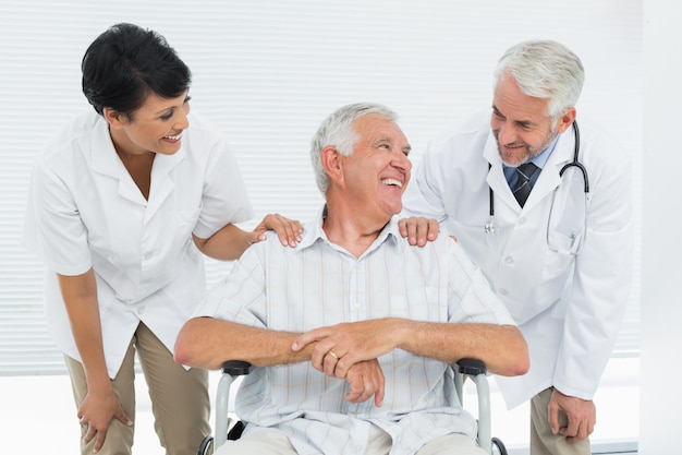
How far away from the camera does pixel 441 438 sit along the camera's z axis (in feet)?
6.07

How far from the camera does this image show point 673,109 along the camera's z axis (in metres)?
2.84

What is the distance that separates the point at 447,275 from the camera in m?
2.05

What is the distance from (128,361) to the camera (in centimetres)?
232

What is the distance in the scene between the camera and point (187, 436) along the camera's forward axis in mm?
2367

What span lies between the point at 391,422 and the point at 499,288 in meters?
0.60

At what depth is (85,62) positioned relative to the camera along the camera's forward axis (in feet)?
6.31

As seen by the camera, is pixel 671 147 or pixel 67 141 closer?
pixel 67 141

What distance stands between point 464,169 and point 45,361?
2345mm

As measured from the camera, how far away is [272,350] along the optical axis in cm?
184

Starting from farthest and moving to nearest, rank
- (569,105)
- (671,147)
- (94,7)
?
(94,7)
(671,147)
(569,105)

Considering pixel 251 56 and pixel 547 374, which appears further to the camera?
pixel 251 56

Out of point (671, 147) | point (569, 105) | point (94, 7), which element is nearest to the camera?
point (569, 105)

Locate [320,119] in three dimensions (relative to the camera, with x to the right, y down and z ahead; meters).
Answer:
(-0.09, -0.50, 3.76)

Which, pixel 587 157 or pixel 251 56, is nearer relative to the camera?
pixel 587 157

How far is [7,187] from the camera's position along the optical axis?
3617 mm

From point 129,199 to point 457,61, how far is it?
2.10 m

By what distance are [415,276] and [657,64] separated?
1.42 m

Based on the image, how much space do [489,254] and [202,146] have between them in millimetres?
858

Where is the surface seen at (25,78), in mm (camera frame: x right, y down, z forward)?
(-1381, -654, 3572)

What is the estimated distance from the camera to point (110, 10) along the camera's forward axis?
3596mm

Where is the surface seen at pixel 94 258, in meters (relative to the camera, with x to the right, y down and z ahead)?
(-0.68, 0.08, 2.26)

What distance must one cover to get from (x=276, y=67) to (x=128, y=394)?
1.83m
